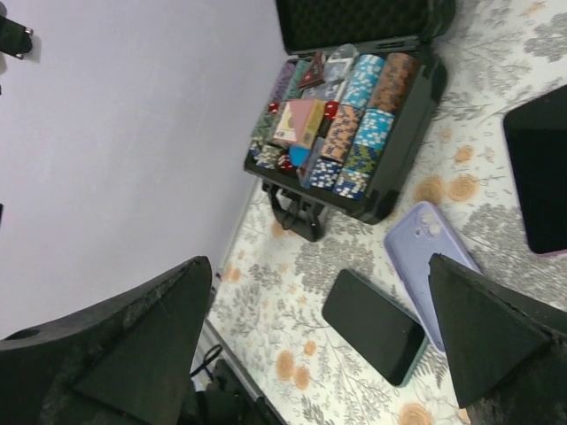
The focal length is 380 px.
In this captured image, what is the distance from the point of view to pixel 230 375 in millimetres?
608

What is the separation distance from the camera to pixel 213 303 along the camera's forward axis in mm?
743

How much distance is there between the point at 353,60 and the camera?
1.621 feet

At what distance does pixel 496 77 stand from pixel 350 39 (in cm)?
22.4

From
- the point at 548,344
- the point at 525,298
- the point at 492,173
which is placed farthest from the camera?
the point at 492,173

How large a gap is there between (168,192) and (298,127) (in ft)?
1.138

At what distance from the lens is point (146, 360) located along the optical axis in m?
0.099

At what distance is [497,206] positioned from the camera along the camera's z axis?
0.345 meters

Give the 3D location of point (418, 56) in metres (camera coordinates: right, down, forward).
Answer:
(0.151, -0.175, 0.416)

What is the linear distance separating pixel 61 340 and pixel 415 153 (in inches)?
16.69

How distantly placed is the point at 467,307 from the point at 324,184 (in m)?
0.369

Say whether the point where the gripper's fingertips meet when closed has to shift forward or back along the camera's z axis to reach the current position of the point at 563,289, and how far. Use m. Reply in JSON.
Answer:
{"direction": "forward", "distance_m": 0.134}

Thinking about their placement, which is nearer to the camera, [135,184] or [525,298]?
[525,298]

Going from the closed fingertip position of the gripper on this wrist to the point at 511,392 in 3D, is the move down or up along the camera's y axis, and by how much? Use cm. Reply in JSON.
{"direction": "down", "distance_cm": 2.0}

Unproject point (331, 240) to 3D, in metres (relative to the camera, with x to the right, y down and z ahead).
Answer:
(0.067, 0.039, 0.523)

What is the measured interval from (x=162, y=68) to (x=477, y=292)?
0.715 metres

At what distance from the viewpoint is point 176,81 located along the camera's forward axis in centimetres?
72.0

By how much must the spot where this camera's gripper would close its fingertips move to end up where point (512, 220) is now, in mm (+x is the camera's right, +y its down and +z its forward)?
(195, -13, 182)

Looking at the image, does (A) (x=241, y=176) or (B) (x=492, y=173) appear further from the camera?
(A) (x=241, y=176)

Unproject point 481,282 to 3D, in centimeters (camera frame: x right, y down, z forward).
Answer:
(5.7, 2.0, 10.5)

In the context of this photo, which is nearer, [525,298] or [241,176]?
[525,298]

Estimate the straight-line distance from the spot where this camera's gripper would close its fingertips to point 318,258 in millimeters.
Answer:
389

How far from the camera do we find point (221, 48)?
0.741 m

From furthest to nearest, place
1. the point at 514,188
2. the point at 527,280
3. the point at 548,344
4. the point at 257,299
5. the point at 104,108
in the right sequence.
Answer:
the point at 104,108
the point at 257,299
the point at 514,188
the point at 527,280
the point at 548,344

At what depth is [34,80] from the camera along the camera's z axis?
62.1cm

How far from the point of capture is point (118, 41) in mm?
661

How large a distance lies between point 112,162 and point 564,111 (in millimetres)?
670
